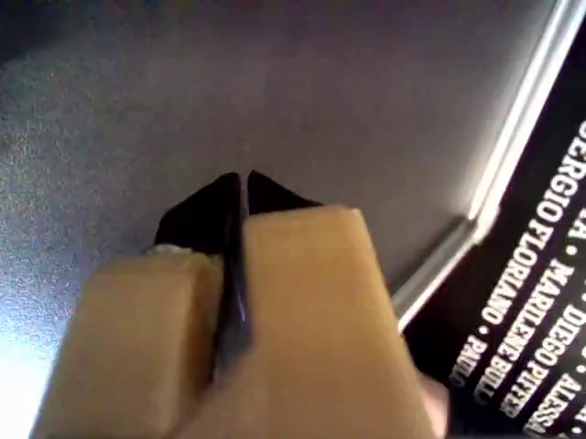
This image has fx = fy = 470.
Between pixel x=541, y=135 and pixel x=6, y=70, the object deeper in the scene is pixel x=541, y=135.
Pixel x=544, y=121 sits 54.0cm from the camera.
The distance of pixel x=6, y=70 from pixel x=541, y=135 is about 55.0cm.
